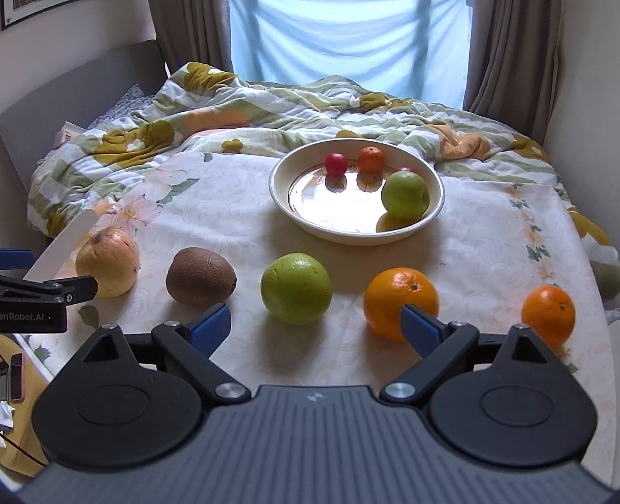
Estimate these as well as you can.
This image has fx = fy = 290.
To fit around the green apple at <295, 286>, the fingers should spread 0.052 m.
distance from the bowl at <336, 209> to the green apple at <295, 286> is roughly 0.137 m
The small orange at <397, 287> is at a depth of 0.193 m.
